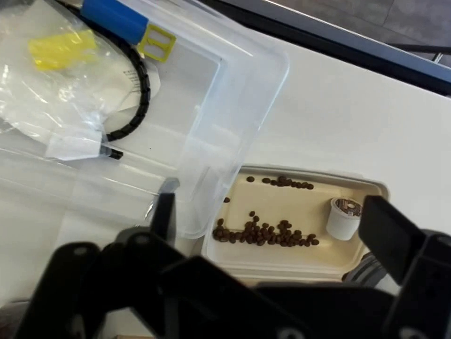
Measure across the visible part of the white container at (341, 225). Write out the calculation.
Physical size ≈ 6.0 cm
Opposite edges: (339, 239), (347, 199)
Size in pixels = sqrt((347 - 339)^2 + (239 - 199)^2) = 41 px
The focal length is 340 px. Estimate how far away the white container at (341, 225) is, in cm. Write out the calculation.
Depth = focal length * physical size / size in pixels = 340 * 6.0 / 41 = 49.8 cm
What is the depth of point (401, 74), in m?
0.498
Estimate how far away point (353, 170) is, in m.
0.492
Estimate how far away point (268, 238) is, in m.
0.502
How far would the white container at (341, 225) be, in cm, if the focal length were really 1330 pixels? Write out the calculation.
Depth = focal length * physical size / size in pixels = 1330 * 6.0 / 41 = 194.6 cm
